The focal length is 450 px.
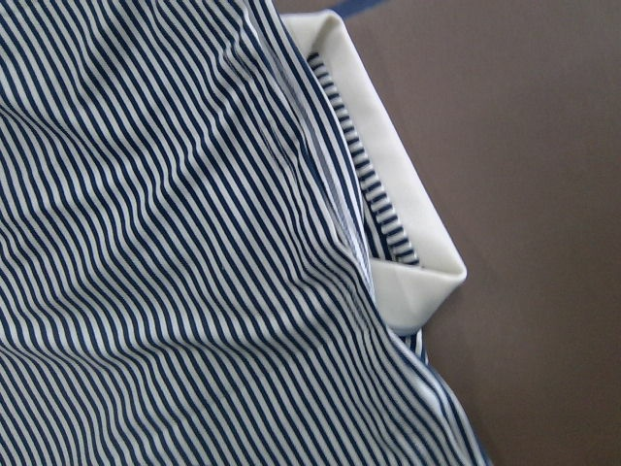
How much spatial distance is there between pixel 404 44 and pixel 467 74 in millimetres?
38

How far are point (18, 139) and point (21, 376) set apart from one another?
0.449 feet

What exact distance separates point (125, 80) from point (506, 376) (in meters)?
0.267

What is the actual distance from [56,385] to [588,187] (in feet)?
1.045

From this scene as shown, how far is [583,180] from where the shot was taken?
0.242 m

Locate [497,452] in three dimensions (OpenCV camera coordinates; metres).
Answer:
(0.102, 0.122, 0.246)

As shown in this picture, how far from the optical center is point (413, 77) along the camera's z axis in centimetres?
24.7

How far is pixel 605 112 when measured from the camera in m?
0.241

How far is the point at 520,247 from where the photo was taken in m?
0.245

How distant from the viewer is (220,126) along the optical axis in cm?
24.1

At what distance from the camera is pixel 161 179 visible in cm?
24.6

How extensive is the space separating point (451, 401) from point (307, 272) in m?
0.105

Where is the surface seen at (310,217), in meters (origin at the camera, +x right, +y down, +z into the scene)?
(0.000, -0.007, 0.231)

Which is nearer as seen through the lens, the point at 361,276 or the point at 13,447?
the point at 361,276

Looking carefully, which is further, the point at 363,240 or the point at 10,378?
the point at 10,378

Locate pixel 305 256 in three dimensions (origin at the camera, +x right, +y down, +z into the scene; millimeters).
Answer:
(-3, 13, 235)

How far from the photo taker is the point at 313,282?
0.241 metres

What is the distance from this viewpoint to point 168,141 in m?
0.248

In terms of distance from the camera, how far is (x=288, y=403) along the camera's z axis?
24.6cm

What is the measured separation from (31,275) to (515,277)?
27.3cm

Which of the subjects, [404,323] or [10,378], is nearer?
[404,323]
